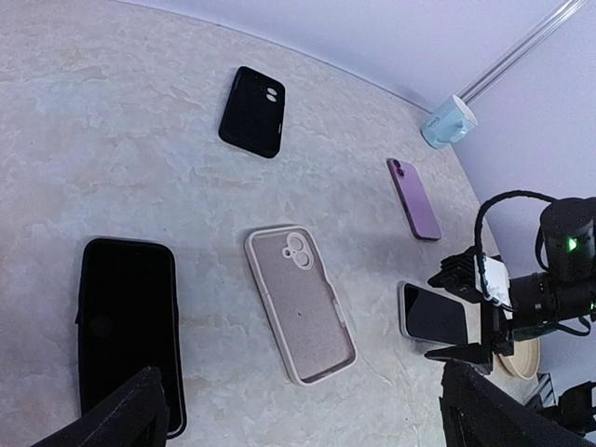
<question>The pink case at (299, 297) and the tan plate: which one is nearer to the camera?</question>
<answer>pink case</answer>
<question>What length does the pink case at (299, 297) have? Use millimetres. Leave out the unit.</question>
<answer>155</answer>
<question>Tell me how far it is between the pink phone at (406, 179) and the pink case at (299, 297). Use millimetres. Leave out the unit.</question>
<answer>312</answer>
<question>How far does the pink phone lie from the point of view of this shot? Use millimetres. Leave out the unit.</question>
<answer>523</answer>
